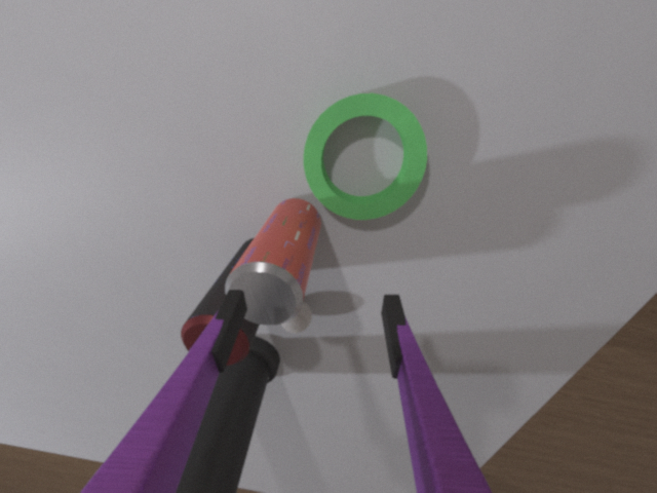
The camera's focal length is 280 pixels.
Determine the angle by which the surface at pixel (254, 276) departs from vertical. 89°
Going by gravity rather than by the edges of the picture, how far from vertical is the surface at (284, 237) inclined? 0°
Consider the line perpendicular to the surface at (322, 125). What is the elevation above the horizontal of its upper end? 90°
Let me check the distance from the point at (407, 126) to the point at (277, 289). 16.6 cm
